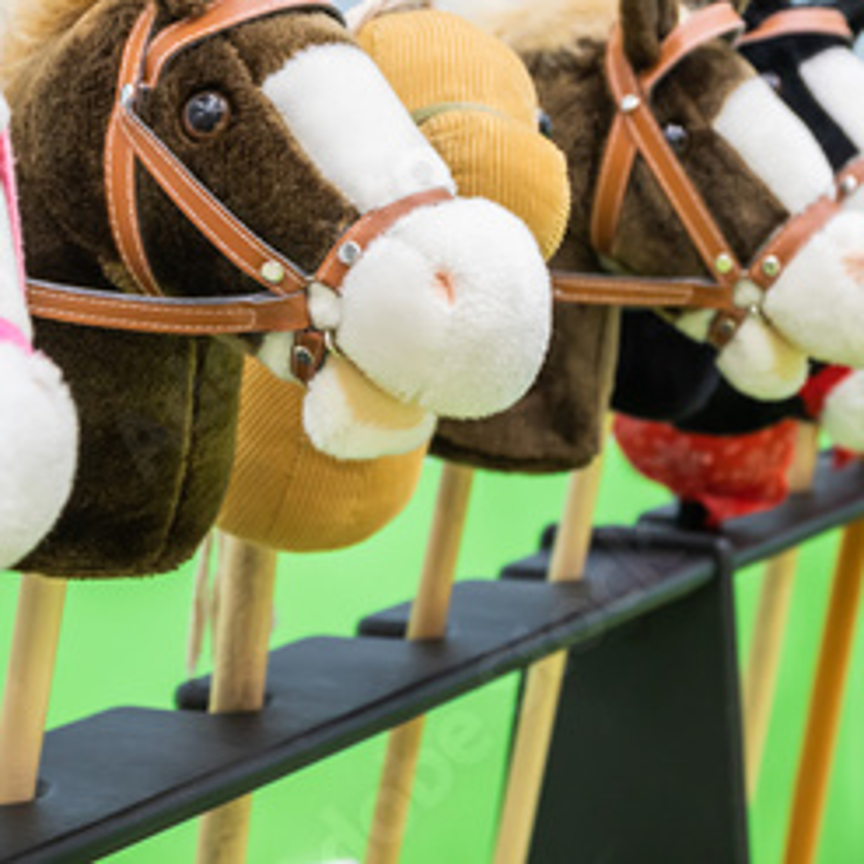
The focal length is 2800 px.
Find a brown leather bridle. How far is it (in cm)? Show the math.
Location: (204, 204)
Edges: (201, 15), (215, 334)
Size in pixels = √((215 − 201)² + (334 − 15)²) = 319 px
Physical size ≈ 14.5 cm
Distance = focal length × physical size / size in pixels = 2800 × 14.5 / 319 = 127.3 cm
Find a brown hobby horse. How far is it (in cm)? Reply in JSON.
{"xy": [264, 173], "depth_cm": 125.3}
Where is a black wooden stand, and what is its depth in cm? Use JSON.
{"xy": [617, 694], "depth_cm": 201.2}
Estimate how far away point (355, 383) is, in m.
1.26
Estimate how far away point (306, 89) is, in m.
1.25
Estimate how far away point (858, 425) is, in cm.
185.7
